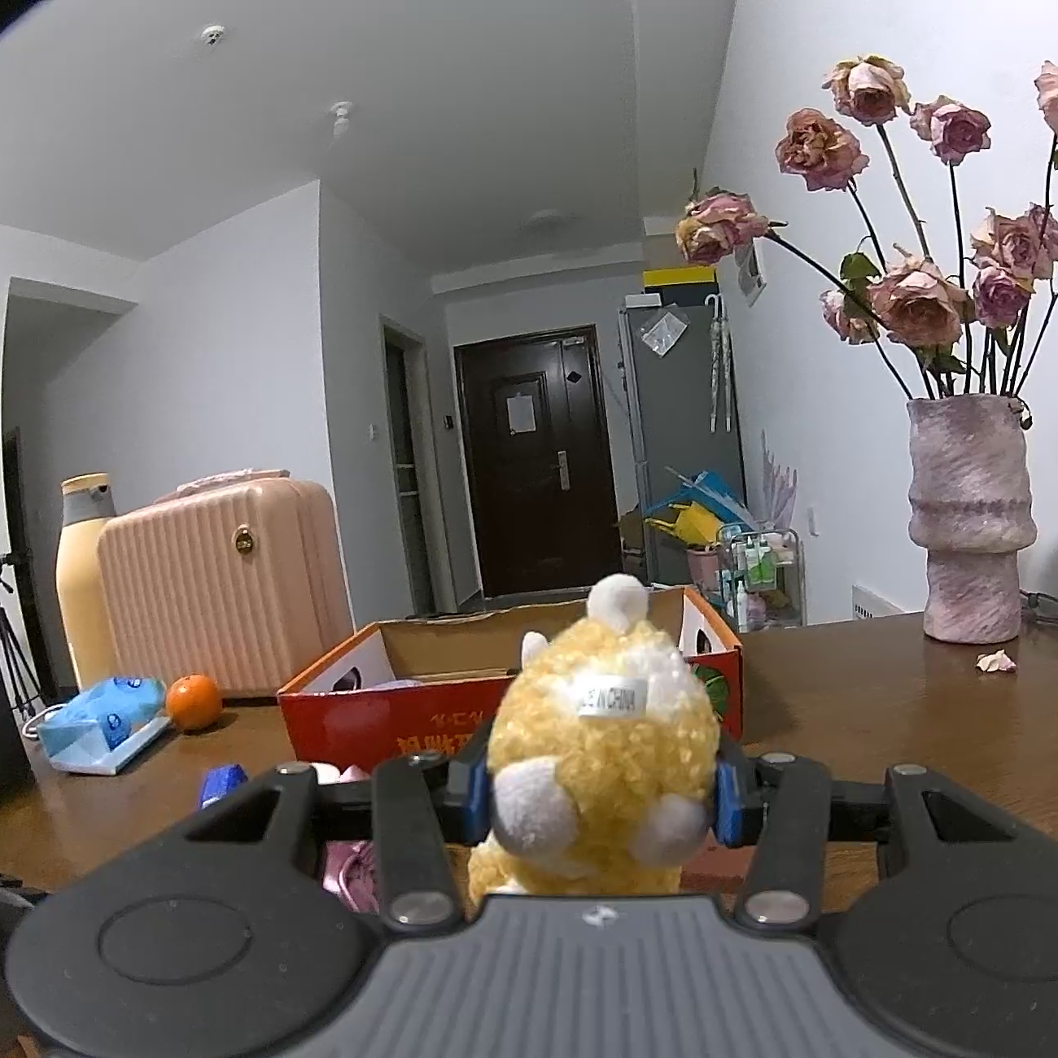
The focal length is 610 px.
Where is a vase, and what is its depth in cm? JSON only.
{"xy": [968, 494], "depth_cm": 48.1}
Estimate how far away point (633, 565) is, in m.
4.764
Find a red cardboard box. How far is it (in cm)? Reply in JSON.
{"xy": [340, 718], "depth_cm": 39.0}
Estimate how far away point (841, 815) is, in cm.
8.8
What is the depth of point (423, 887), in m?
0.060
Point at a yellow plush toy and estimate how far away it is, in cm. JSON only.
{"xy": [602, 747], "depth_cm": 10.2}
